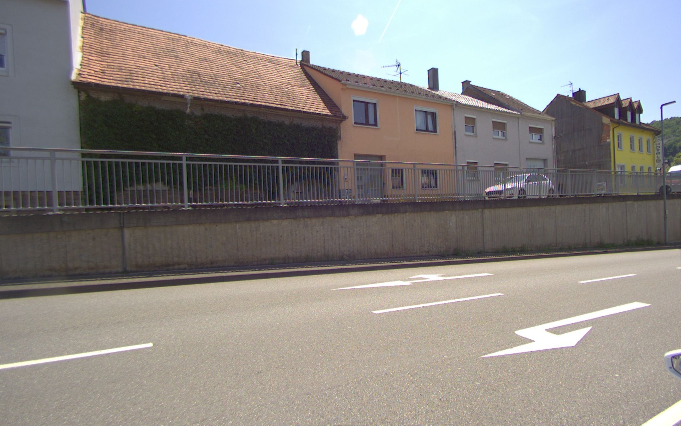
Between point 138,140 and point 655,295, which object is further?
point 138,140

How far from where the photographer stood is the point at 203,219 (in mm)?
8483

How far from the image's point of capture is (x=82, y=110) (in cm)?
1244

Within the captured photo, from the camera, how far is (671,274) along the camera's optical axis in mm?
9519

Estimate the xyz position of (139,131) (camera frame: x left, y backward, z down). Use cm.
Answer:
(777, -1331, -309)

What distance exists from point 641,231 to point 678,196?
6297 mm

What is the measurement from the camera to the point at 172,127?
1392 centimetres

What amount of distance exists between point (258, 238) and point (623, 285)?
8637 millimetres

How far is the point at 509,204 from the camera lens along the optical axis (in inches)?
576

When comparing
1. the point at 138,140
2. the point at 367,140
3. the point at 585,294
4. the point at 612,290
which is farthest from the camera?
the point at 367,140

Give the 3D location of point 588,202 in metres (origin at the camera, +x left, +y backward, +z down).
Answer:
(-12.58, -17.89, -0.66)

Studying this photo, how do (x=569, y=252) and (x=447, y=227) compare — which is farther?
(x=569, y=252)

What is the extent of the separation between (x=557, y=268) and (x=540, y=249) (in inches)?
184

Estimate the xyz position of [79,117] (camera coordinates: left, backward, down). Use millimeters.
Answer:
(9467, -12524, -3388)

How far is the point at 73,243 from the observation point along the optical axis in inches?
288

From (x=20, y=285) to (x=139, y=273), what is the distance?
6.10 feet

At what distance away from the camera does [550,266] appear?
1066cm

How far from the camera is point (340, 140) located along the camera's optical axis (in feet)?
61.1

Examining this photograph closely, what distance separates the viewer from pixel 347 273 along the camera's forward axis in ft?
28.5

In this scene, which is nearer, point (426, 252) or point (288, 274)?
point (288, 274)

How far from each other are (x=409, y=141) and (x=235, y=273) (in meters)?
15.9

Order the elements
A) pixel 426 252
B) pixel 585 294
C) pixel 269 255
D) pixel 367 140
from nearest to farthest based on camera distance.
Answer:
pixel 585 294 < pixel 269 255 < pixel 426 252 < pixel 367 140

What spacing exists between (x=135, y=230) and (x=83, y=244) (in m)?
0.97
